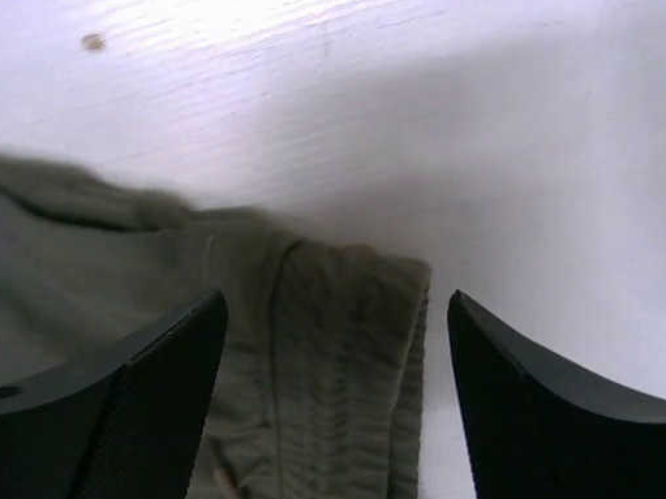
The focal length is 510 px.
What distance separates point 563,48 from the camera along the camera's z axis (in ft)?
0.527

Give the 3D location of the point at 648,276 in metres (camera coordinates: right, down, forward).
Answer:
(0.123, 0.011, 0.191)

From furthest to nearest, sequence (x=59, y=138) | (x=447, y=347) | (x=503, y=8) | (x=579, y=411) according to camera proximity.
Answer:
(x=447, y=347)
(x=59, y=138)
(x=503, y=8)
(x=579, y=411)

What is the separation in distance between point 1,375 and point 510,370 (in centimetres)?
20.0

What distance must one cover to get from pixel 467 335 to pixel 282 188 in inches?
3.56

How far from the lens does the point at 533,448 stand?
0.251 feet

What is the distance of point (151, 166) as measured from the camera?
0.181m

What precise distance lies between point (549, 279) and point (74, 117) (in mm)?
181

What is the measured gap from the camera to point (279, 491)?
0.223 m

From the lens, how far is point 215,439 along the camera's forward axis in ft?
0.698

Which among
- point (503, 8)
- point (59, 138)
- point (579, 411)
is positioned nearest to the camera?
point (579, 411)

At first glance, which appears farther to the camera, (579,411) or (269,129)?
(269,129)

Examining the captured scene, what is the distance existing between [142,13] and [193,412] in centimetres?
12.3

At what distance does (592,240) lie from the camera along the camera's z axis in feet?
0.611

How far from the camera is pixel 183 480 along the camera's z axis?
11.7cm

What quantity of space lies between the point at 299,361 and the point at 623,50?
0.505 feet

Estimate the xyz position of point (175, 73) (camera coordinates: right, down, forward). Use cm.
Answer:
(-5.2, -5.8, 16.9)

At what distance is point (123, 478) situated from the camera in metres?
0.086

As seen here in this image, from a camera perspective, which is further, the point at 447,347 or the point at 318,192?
the point at 447,347

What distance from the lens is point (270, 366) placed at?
19.2 cm

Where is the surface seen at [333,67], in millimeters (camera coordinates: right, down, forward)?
(0, -60, 166)

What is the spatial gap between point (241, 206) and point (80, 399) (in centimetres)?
11.7
